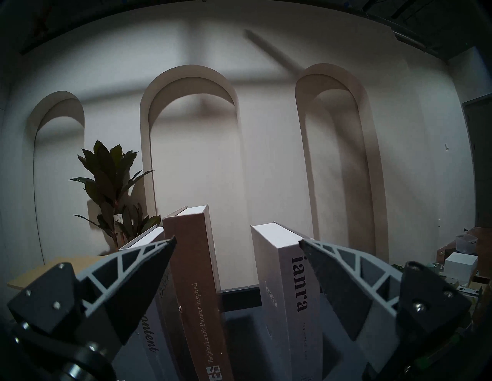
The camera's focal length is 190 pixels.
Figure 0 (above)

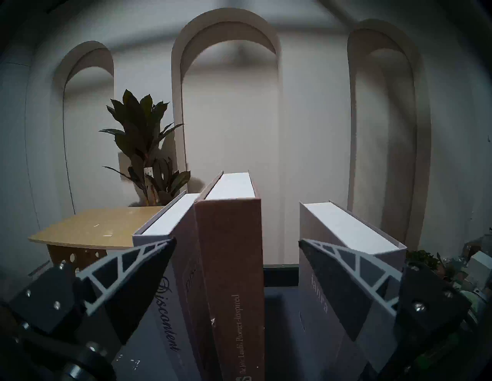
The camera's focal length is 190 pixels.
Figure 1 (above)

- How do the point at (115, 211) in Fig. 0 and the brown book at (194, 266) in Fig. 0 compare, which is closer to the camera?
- The brown book at (194, 266) in Fig. 0
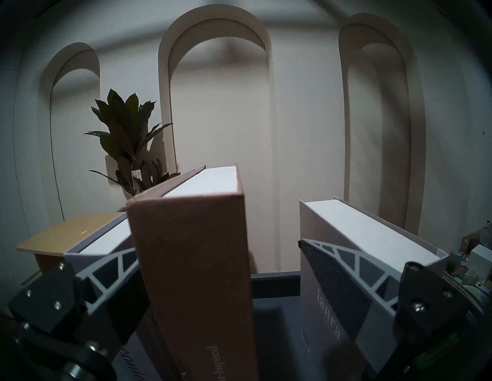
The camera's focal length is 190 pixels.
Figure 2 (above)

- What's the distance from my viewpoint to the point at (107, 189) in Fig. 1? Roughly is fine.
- Approximately 1.6 m
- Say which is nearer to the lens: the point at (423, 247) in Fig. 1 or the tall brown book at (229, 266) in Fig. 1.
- The tall brown book at (229, 266) in Fig. 1
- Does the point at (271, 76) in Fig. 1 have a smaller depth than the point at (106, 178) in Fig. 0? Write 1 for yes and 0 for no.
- 0
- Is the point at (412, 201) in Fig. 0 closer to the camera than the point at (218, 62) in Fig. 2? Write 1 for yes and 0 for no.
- 0
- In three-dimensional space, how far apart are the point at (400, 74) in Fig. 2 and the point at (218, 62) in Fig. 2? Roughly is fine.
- Approximately 1.6 m
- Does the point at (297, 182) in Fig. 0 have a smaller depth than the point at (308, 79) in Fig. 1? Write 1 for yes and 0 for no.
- 0
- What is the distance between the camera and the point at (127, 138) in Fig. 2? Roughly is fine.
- Approximately 1.1 m
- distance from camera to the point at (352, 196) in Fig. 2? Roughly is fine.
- Approximately 1.6 m
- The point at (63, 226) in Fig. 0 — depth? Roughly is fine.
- Approximately 1.4 m
